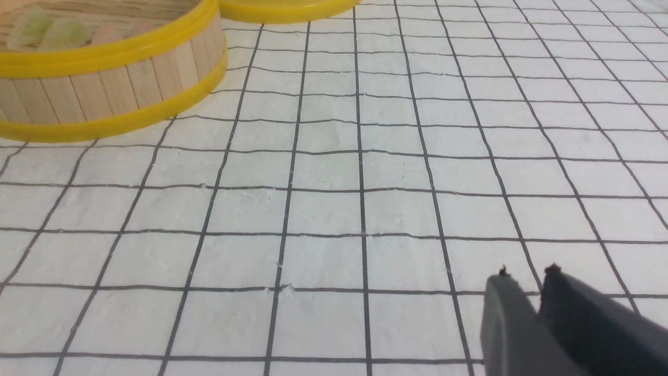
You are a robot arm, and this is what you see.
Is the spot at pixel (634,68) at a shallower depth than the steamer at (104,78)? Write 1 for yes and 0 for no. 0
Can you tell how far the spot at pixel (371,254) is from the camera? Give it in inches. 11.1 in.
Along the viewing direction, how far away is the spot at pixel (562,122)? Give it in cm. 39.0 cm.
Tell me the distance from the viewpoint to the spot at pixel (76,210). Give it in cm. 30.1 cm.
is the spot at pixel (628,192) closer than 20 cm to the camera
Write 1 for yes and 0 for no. 0
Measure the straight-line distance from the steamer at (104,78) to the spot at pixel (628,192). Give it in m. 0.373 m.
